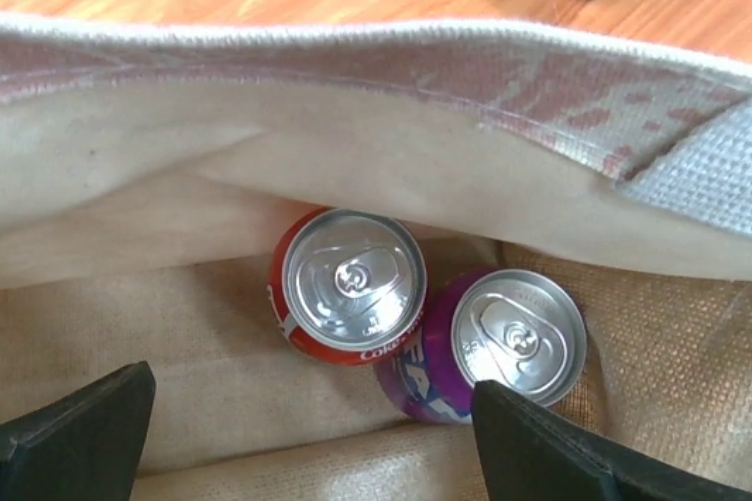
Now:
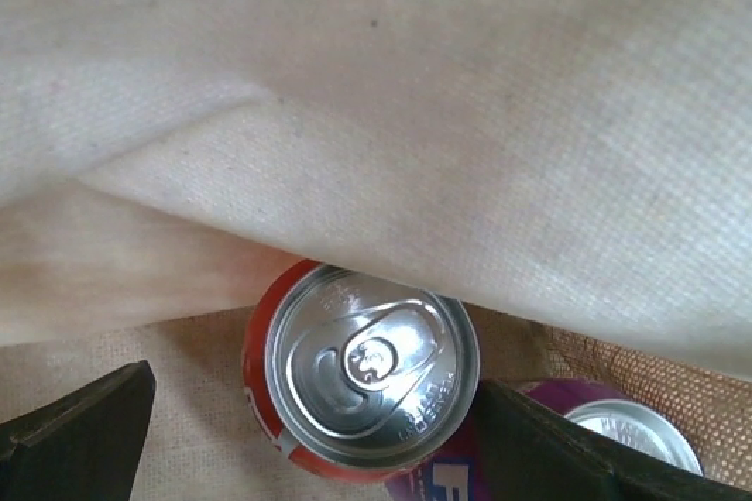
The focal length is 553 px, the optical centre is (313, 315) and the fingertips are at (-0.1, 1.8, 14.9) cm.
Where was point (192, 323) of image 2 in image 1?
[229, 264]
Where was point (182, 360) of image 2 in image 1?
[222, 292]
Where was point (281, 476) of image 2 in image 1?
[300, 381]
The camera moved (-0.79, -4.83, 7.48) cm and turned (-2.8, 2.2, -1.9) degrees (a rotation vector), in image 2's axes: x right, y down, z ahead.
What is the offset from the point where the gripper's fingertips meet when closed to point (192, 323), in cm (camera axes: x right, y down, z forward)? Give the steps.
In image 1: (229, 264)
Lens distortion: small
With the camera's turn undone = (229, 264) rotated by (2.8, -2.2, 1.9) degrees = (209, 233)
Shift in y = 233 - 323 = -90 px
Pixels from centre = 233 - 315 = -82 px
Depth = (focal length × move down - pixels from centre × move ahead) / shift = (553 × (-4.83) - (-82) × 7.48) / (-90) = (-2670.99 - (-613.36)) / (-90) = -2057.63 / (-90) = 22.9 cm
Right of the camera = (x - centre x) × depth / focal length = (192 - 313) × 22.9 / 553 = -5.0 cm
Down from the camera = (y - centre y) × depth / focal length = (323 - 315) × 22.9 / 553 = 0.3 cm
Offset = (right, down, depth) - fingertips = (-5.0, 0.3, 22.9) - (-0.1, 1.8, 14.9) = (-4.9, -1.5, 8.0) cm
Would closing now pinch that exact spot? no
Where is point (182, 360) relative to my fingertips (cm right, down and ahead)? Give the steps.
In image 1: (222, 292)
Lens distortion: small
With the camera's turn undone = (222, 292) rotated by (2.8, -2.2, 1.9) degrees = (201, 261)
Shift in y = 261 - 360 = -99 px
Pixels from centre = 261 - 315 = -54 px
Depth = (focal length × move down - pixels from centre × move ahead) / shift = (553 × (-4.83) - (-54) × 7.48) / (-99) = (-2670.99 - (-403.92)) / (-99) = -2267.07 / (-99) = 22.9 cm
Right of the camera = (x - centre x) × depth / focal length = (182 - 313) × 22.9 / 553 = -5.4 cm
Down from the camera = (y - centre y) × depth / focal length = (360 - 315) × 22.9 / 553 = 1.9 cm
Offset = (right, down, depth) - fingertips = (-5.4, 1.9, 22.9) - (-0.1, 1.8, 14.9) = (-5.3, 0.1, 8.0) cm
Would closing now pinch that exact spot? no
